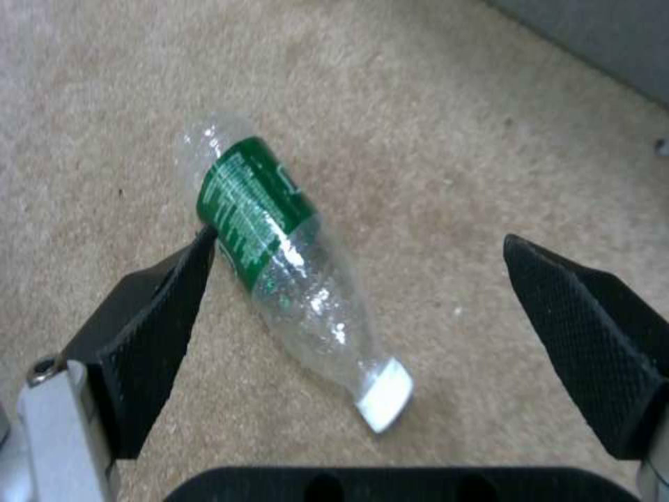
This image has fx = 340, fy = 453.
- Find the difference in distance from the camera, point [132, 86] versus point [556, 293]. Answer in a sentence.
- Point [132, 86] sits deeper in the scene than point [556, 293], by 18.9 cm.
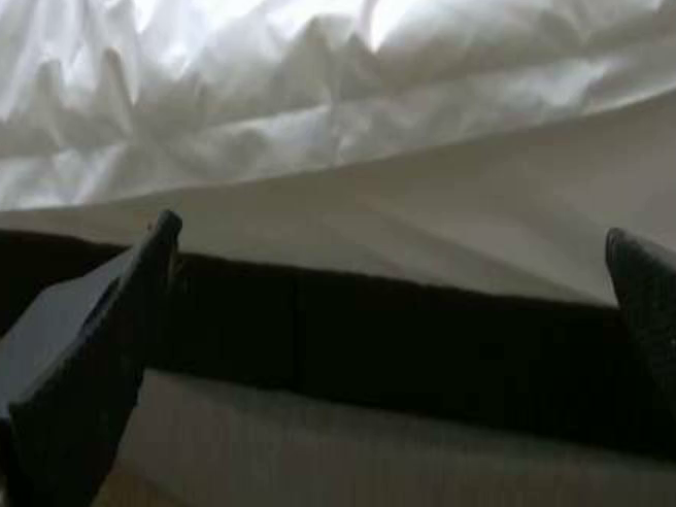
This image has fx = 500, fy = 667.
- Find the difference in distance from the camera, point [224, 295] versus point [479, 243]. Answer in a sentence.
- Point [224, 295] sits deeper in the scene than point [479, 243], by 10.9 cm.
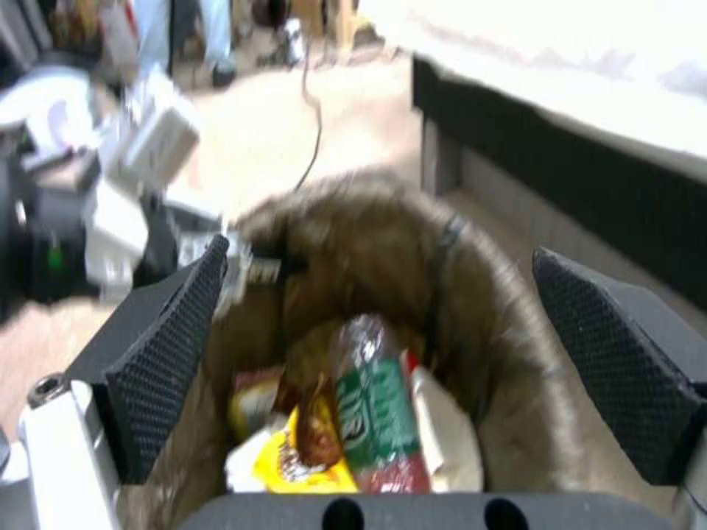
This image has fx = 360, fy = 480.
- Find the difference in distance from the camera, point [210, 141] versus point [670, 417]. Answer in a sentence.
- Point [210, 141] sits deeper in the scene than point [670, 417], by 135.0 cm.
